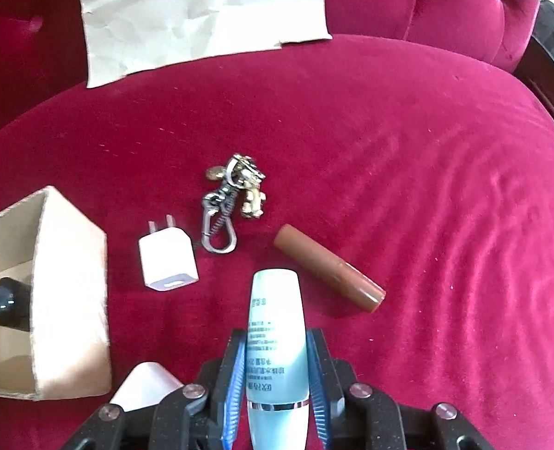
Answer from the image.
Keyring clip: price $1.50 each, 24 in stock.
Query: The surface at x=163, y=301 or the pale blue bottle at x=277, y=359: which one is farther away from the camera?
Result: surface at x=163, y=301
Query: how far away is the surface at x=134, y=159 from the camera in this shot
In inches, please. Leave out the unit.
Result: 8.0
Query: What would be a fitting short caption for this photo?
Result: Gripper with small items on red velvet
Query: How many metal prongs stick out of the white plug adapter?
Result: Two prongs
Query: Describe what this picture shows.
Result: A gripper holds a pale blue tube above a red velvety surface with a white plug adapter, a keychain with a clip, a brown cylinder, an open box and a piece of paper on it.
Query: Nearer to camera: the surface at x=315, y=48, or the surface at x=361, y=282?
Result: surface at x=361, y=282
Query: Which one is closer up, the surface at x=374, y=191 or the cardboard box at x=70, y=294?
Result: cardboard box at x=70, y=294
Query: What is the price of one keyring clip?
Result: One keyring clip costs $1.50.
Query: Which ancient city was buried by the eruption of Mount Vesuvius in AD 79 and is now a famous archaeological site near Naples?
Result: The city was Pompeii.
